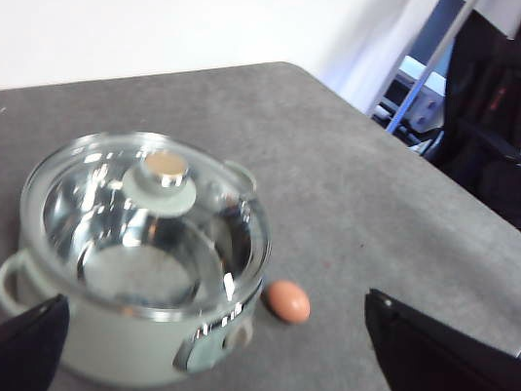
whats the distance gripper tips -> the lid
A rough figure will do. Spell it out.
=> forty-one centimetres
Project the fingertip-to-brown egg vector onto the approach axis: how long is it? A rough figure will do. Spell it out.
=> thirty-five centimetres
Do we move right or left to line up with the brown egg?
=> right
